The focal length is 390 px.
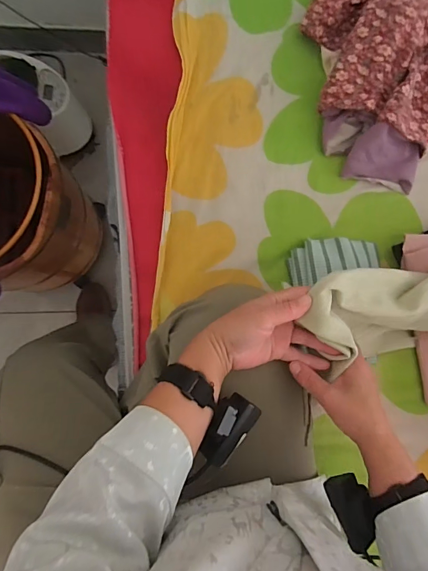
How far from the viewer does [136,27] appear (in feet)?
2.05

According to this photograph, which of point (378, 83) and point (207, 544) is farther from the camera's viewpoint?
point (378, 83)

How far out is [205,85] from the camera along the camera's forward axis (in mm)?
616

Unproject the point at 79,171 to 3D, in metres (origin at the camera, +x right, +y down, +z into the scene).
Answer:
(-0.365, -0.313, 1.110)

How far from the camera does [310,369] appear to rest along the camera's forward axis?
43.0 cm

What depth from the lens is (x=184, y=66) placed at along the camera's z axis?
619mm

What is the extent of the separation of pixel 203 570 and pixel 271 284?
16.34 inches

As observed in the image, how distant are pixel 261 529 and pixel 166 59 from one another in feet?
2.09

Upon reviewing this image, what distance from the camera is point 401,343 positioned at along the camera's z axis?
0.59m

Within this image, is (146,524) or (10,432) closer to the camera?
(146,524)

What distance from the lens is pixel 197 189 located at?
0.61 meters

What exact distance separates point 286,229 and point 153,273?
0.22 metres

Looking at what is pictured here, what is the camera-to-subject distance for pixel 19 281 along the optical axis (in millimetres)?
828

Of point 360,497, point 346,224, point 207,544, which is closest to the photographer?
point 207,544

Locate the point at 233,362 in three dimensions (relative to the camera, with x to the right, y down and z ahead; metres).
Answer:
(0.021, 0.081, 0.414)

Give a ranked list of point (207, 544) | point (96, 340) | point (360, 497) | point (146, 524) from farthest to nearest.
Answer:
point (96, 340)
point (360, 497)
point (146, 524)
point (207, 544)

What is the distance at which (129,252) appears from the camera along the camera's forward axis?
61.3 centimetres

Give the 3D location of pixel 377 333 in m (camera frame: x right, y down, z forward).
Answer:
(0.245, 0.072, 0.569)

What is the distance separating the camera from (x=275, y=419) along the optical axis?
0.47m

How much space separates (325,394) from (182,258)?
30.0cm

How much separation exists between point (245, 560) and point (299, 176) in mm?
511

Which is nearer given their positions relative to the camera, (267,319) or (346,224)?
(267,319)

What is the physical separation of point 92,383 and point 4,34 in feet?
3.25
